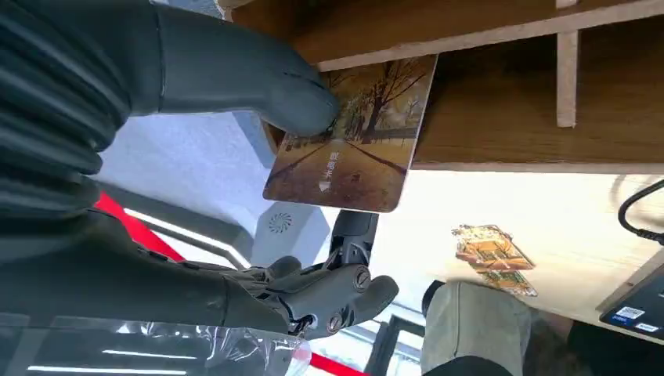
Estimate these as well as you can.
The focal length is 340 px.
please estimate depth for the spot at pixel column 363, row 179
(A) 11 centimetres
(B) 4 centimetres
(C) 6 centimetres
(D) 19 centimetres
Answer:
(A) 11 centimetres
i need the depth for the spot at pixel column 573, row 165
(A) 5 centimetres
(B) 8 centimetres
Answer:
(B) 8 centimetres
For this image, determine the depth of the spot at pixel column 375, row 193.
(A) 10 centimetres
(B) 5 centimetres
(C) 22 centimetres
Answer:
(A) 10 centimetres
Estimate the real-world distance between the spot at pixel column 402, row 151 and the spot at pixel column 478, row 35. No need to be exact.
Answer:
4 centimetres.
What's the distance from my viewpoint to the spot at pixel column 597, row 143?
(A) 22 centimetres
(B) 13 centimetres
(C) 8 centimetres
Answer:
(C) 8 centimetres
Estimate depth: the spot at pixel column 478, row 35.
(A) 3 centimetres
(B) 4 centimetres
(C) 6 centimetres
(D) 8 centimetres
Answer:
(D) 8 centimetres
